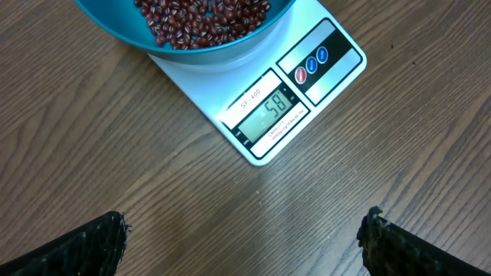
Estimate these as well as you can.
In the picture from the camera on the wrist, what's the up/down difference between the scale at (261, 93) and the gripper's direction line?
Up 1.0 cm.

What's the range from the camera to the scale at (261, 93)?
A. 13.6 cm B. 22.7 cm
B.

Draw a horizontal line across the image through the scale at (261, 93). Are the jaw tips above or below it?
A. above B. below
B.

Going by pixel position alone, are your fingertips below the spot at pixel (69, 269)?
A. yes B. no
B.

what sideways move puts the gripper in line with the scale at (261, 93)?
Right 1.4 cm.

